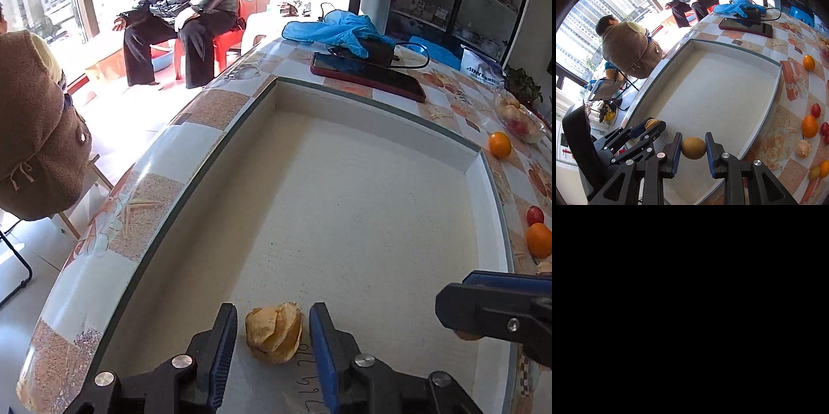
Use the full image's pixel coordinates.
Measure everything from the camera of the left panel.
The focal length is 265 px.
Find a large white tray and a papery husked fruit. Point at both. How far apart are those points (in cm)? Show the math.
Large white tray: at (364, 192), depth ≈ 18.2 cm
Papery husked fruit: at (275, 332), depth ≈ 11.1 cm
Difference across the image ≈ 10.1 cm
Depth difference = 18.2 - 11.1 = 7.1 cm
Distance = √(difference across the image² + depth difference²) = √(10.1² + 7.1²) = 12.3 cm
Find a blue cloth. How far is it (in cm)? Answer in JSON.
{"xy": [339, 33], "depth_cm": 30.1}
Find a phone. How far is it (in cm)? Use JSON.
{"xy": [367, 77], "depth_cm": 27.8}
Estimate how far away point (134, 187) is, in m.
0.173
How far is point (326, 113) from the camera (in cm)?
22.0
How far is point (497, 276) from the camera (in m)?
0.092
